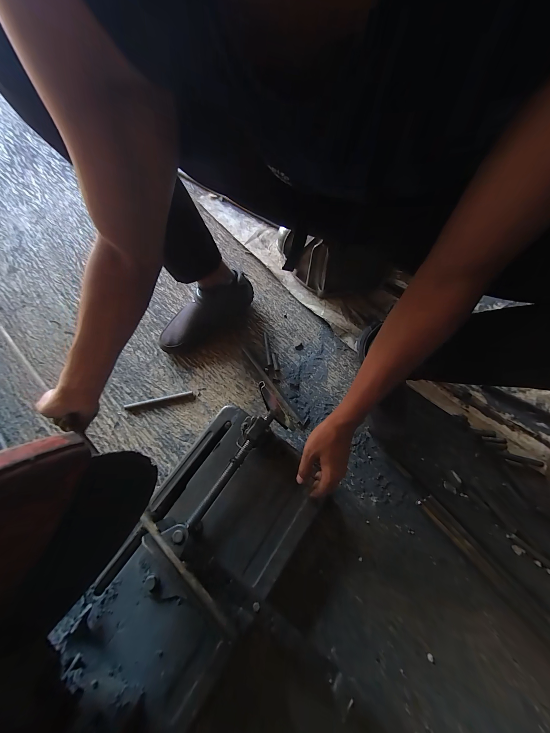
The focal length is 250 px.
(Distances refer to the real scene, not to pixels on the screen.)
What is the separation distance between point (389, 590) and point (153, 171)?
0.710 meters

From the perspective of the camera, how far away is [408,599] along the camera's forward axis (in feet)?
1.433

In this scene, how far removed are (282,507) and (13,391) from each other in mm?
650

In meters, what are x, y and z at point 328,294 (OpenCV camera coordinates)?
(0.142, -0.191, 0.671)

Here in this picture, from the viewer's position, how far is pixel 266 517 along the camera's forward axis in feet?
1.429

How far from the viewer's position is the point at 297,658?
369 millimetres

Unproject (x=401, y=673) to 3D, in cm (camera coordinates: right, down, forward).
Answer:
(20.2, 48.8, 40.1)

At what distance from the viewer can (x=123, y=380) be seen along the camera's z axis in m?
0.588

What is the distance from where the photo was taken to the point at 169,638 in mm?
373

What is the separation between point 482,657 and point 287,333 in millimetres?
674

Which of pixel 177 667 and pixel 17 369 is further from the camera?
pixel 17 369

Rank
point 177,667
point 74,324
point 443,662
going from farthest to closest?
point 74,324 > point 443,662 > point 177,667

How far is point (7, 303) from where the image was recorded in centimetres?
64.8

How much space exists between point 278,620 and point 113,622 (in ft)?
0.809

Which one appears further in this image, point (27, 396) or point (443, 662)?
point (27, 396)

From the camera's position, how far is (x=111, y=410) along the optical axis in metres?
0.564

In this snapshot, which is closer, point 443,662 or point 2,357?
point 443,662

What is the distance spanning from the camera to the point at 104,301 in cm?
36.9

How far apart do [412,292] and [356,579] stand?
492mm

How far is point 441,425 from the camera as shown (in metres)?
0.552

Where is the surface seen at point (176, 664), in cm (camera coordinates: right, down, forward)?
(-14.2, 42.8, 36.2)

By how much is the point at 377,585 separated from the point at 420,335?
0.446m

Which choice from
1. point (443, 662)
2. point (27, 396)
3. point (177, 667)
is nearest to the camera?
point (177, 667)
